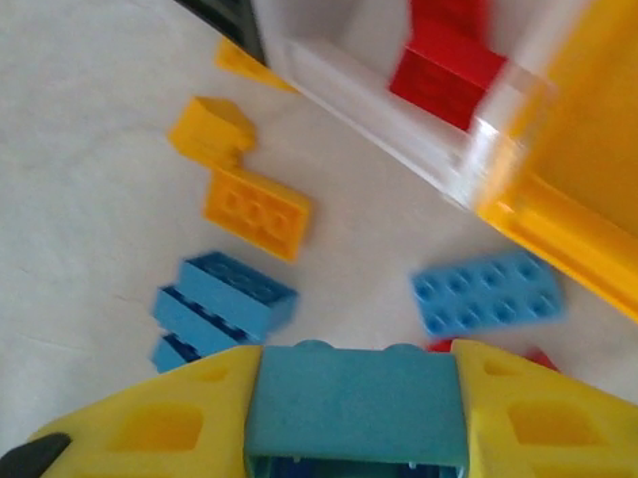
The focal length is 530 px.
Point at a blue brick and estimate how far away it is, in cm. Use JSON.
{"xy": [352, 396], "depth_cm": 7.7}
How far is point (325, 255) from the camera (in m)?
0.294
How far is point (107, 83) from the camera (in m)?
0.364
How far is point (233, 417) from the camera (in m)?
0.067
